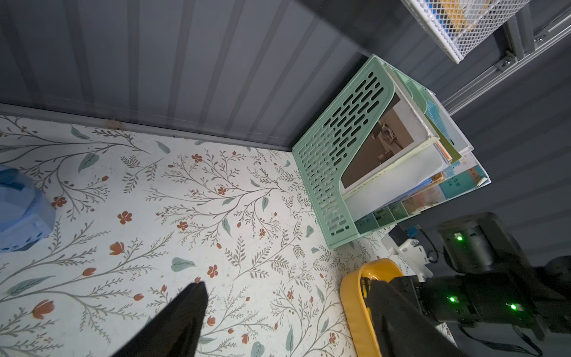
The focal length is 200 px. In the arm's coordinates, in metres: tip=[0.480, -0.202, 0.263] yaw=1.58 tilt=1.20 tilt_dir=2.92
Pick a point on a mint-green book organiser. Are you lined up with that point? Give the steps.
Mint-green book organiser: at (333, 154)
Spot straight below the gripper: (189, 326)
Gap right in the image: about 0.194 m
Gap up in the image: about 0.284 m
Image right, in the arm's axes = (cos(yaw), sin(yaw)) = (cos(1.58), sin(1.58)) = (-0.009, 1.000)
Image up, in the arm's axes = (-sin(yaw), cos(yaw)) = (-1.000, -0.009)
Move = gap right * image right + gap up * image up = 0.194 * (-0.009, 1.000) + 0.284 * (-1.000, -0.009) = (-0.286, 0.191) m
New position = tip + move = (0.480, -0.202) + (-0.286, 0.191) = (0.194, -0.011) m
Length of the move = sqrt((-0.286)^2 + 0.191^2) = 0.344 m
Lined up (within 0.02 m)? 0.344 >= 0.02, so no
